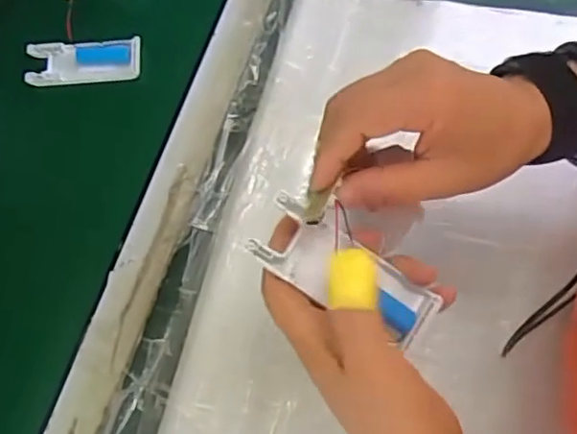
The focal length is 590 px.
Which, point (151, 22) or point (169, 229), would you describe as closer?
point (169, 229)

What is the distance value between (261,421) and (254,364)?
0.145 ft

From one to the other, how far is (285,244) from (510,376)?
266mm

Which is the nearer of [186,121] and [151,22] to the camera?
[186,121]

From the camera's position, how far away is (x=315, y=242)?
1.037ft

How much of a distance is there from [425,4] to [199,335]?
14.07 inches

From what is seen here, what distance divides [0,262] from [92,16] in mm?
311

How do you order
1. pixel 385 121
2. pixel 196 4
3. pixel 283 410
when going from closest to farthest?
pixel 385 121 → pixel 283 410 → pixel 196 4

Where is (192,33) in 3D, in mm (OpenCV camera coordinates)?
(-118, -225, 725)

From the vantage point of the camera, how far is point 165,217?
517mm

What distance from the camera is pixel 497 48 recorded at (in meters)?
0.541

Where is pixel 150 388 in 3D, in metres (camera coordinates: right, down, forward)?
(-0.111, 0.137, 0.476)

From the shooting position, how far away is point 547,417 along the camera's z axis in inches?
17.75

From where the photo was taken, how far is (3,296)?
51.2 cm

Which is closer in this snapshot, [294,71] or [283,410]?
[283,410]

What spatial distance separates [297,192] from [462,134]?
247 millimetres

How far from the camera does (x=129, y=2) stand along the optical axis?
68.0cm

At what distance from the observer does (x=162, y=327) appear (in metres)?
0.490

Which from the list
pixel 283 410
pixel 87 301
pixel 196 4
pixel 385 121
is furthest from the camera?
pixel 196 4

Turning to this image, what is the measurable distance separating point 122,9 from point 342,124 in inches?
19.48

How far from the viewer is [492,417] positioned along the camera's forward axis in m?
0.459

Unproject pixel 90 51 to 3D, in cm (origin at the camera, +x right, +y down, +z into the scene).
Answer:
(-18.6, -15.5, 55.7)

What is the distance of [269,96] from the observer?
1.755 ft
